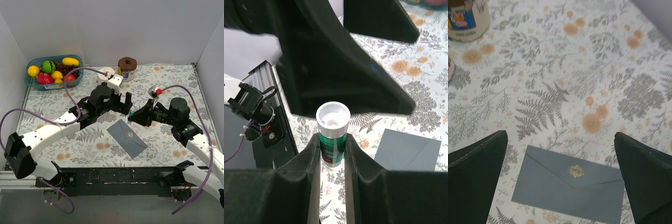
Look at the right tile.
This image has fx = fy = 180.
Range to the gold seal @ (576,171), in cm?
around 37.6 centimeters
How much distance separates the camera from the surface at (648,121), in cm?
around 44.5 centimeters
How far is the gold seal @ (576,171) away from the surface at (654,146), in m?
around 0.203 meters
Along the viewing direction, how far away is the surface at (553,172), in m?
around 0.367 meters
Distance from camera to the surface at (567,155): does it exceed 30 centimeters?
yes
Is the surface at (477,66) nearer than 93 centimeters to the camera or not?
yes
